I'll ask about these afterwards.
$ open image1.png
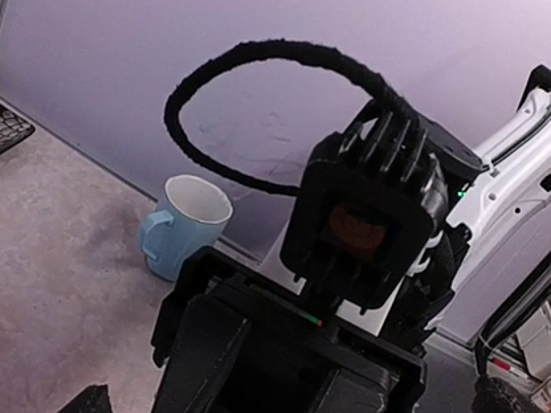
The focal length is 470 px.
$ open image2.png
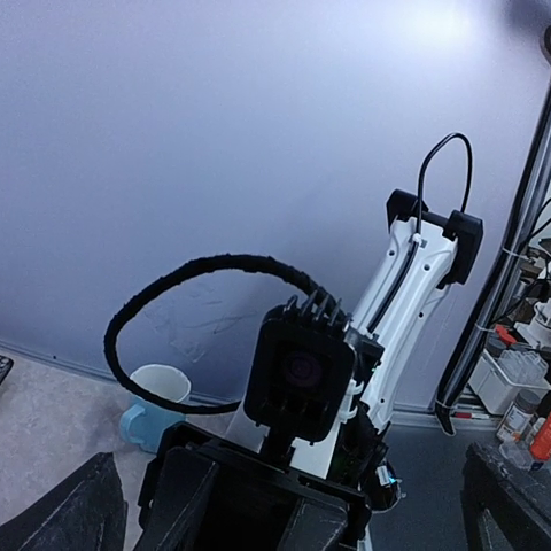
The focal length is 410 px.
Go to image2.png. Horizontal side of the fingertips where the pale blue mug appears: left
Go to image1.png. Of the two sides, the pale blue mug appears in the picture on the left.
